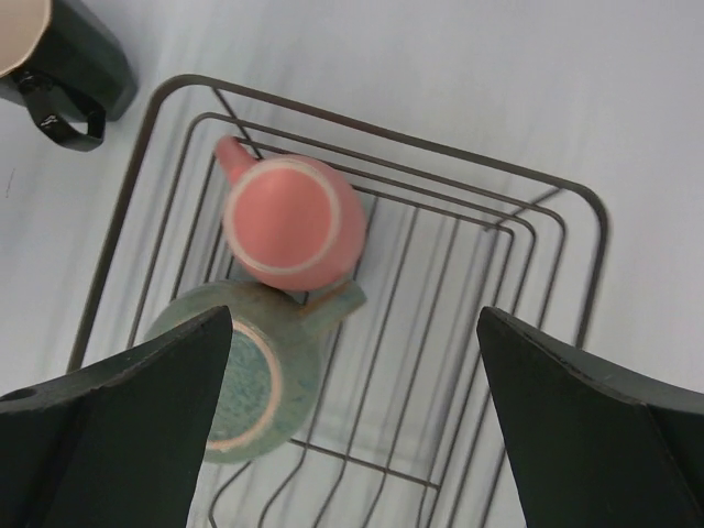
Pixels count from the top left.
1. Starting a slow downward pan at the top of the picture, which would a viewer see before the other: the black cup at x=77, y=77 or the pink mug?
the black cup
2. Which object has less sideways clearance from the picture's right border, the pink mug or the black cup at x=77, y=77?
the pink mug
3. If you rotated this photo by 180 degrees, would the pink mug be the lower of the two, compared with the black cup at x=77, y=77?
no
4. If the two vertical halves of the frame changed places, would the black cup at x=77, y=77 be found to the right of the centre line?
yes
